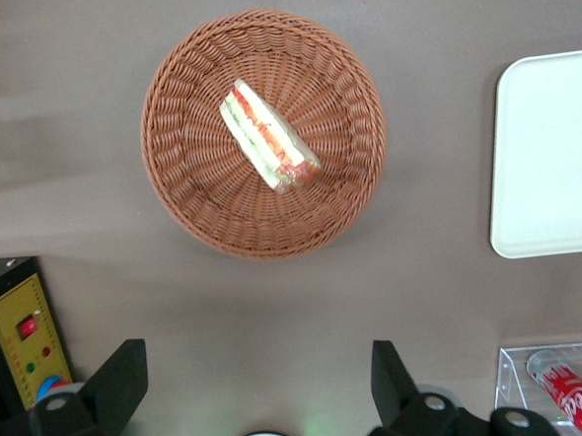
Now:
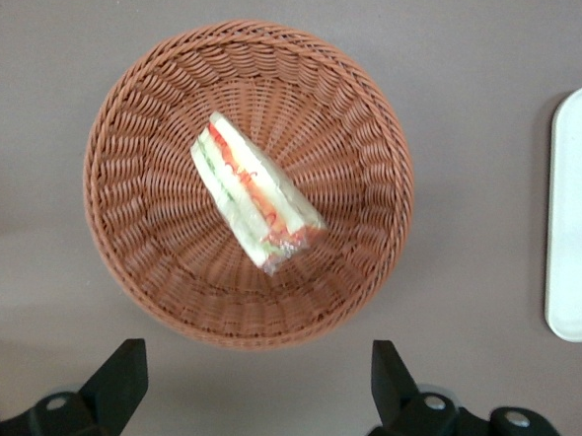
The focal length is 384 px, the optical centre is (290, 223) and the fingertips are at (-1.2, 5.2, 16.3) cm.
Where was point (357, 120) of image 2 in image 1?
[345, 85]
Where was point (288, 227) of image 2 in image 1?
[293, 161]
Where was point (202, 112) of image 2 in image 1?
[228, 79]
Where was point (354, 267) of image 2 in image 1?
[342, 198]
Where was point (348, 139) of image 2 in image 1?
[339, 100]
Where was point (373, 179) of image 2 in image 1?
[357, 130]
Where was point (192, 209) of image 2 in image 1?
[220, 154]
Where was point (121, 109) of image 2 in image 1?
[169, 76]
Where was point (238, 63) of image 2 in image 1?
[255, 41]
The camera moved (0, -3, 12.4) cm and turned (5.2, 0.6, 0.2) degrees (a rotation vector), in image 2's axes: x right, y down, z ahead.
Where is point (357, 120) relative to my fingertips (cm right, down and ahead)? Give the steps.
Match in image 1: (345, 85)
Lens distortion: small
Without the rotation = (345, 85) rotated by (-5.2, -0.6, -0.2) degrees = (339, 123)
Parallax in x = 339 - 357 = -18 px
Pixels from centre = 339 - 290 = 49 px
Depth = (focal length * move right - pixels from centre * move ahead) / parallax = (384 * 0 - 49 * 12.4) / (-18) = (0 - 607.6) / (-18) = -607.6 / (-18) = 33.8 cm
Right of the camera = (x - centre x) * depth / focal length = (357 - 290) * 33.8 / 384 = 5.9 cm
Down from the camera = (y - centre y) * depth / focal length = (120 - 223) * 33.8 / 384 = -9.1 cm
Offset = (right, down, depth) - fingertips = (5.9, -9.1, 33.8) - (-1.2, 5.2, 16.3) = (7.1, -14.3, 17.5) cm
Between the fingers? no
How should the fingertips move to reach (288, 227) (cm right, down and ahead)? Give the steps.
Match in image 1: (293, 161)
Lens distortion: small
Without the rotation = (293, 161) rotated by (-5.2, -0.6, -0.2) degrees = (289, 196)
Parallax in y = 196 - 227 = -31 px
Pixels from centre = 196 - 223 = -27 px
Depth = (focal length * move down - pixels from centre * move ahead) / parallax = (384 * (-3) - (-27) * 12.4) / (-31) = (-1152 - (-334.8)) / (-31) = -817.2 / (-31) = 26.4 cm
Right of the camera = (x - centre x) * depth / focal length = (288 - 290) * 26.4 / 384 = -0.1 cm
Down from the camera = (y - centre y) * depth / focal length = (227 - 223) * 26.4 / 384 = 0.3 cm
Offset = (right, down, depth) - fingertips = (-0.1, 0.3, 26.4) - (-1.2, 5.2, 16.3) = (1.1, -4.9, 10.1) cm
Between the fingers? no
